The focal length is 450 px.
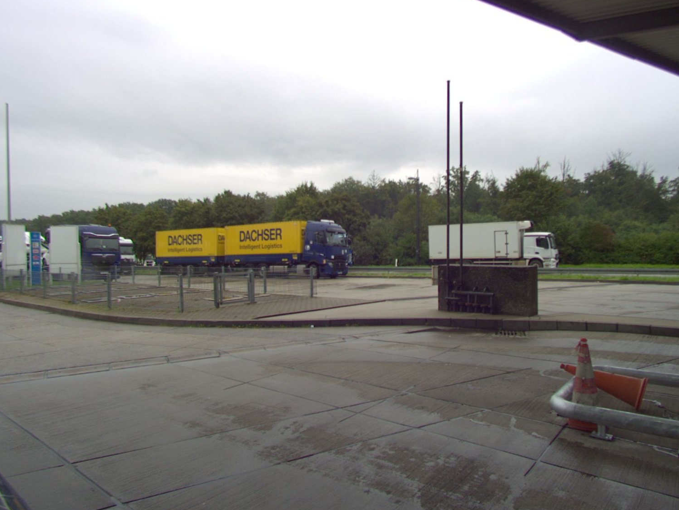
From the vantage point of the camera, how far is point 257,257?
34.1m

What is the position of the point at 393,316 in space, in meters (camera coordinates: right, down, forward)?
(1.18, 1.31, 9.96)

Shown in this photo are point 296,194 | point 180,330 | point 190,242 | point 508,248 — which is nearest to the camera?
point 180,330

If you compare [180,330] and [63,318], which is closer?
[180,330]

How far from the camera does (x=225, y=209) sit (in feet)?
200

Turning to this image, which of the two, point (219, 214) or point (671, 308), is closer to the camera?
point (671, 308)

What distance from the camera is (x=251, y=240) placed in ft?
113

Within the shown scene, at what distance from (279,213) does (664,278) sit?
135 ft

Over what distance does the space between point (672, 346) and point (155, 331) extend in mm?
9438

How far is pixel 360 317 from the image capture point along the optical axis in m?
9.95

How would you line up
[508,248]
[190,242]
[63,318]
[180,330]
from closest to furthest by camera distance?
1. [180,330]
2. [63,318]
3. [508,248]
4. [190,242]

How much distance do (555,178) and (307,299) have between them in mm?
37528

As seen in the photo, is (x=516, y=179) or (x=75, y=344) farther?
(x=516, y=179)

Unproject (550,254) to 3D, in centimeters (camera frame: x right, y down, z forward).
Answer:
(1598, -4, 3403)

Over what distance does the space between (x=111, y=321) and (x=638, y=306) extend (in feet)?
46.5

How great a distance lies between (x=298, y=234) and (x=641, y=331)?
993 inches

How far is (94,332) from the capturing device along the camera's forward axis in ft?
31.6

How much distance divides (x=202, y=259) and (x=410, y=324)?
3079 centimetres

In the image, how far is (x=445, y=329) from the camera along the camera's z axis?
9.26m

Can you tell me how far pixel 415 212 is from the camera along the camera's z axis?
48074 mm

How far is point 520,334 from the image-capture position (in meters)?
8.83

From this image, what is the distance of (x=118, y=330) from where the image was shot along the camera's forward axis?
9980 millimetres

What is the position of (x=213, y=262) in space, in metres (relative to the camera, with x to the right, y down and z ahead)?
(-10.12, 0.59, 36.75)
